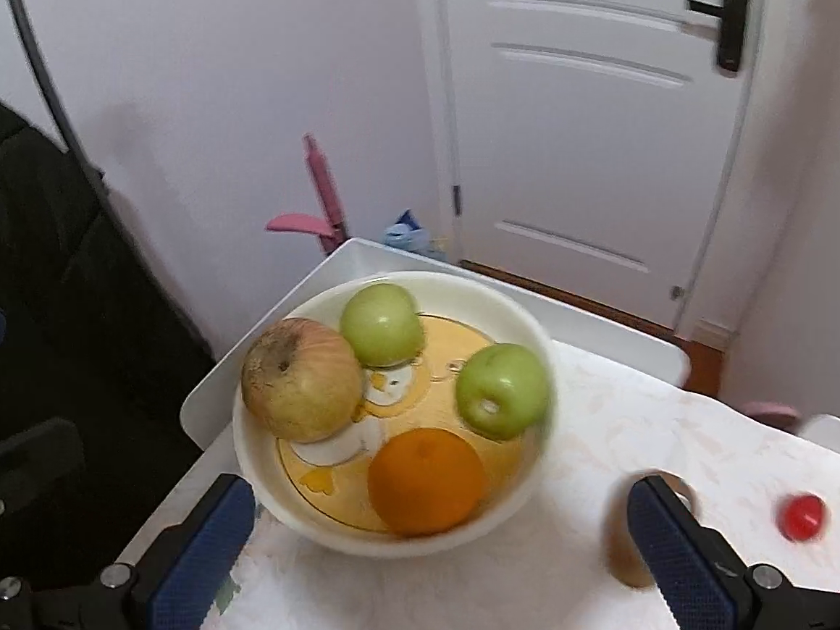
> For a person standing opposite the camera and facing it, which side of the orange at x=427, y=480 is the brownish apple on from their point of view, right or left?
right
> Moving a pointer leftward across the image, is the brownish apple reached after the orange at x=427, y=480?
yes
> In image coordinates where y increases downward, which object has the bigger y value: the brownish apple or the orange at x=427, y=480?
the orange
